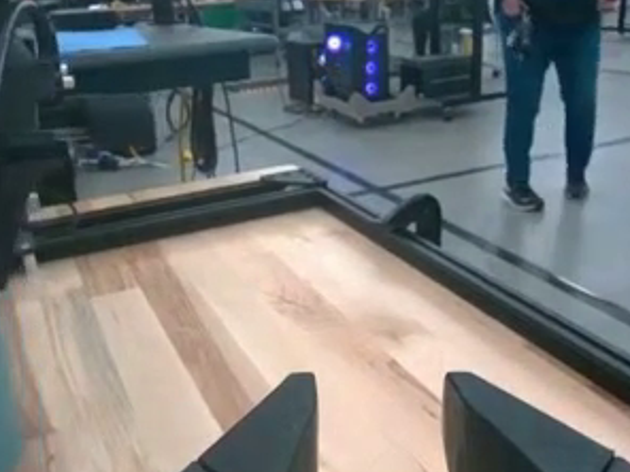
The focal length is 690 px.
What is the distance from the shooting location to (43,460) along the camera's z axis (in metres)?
0.388

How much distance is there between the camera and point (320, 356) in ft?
1.578

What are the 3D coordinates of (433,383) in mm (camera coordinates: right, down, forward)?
(77, 96, 443)

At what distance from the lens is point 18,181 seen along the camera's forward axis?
349 mm

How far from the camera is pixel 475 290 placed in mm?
543

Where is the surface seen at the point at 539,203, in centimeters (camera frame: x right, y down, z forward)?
(101.5, -14.6, 313.5)

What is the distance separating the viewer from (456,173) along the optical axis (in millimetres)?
3639

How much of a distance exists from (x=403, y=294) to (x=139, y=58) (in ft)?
2.119

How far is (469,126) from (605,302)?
2386 mm

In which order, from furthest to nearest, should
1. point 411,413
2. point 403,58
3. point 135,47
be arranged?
1. point 403,58
2. point 135,47
3. point 411,413

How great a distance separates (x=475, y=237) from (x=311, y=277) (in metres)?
2.358

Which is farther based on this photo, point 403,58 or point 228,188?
point 403,58

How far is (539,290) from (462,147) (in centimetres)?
180.4

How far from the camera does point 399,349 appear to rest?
0.485 metres

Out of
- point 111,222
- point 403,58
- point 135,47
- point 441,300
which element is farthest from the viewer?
point 403,58

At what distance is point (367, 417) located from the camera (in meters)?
0.413

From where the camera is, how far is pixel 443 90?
4756 mm

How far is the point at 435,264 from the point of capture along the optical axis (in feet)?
1.939

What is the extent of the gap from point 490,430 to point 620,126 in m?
4.606

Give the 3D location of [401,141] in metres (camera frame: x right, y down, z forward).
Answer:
(0.525, -0.572, 4.252)

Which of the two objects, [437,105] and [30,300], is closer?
[30,300]

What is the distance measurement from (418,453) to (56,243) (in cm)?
43.9

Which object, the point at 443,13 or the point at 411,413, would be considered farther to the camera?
the point at 443,13
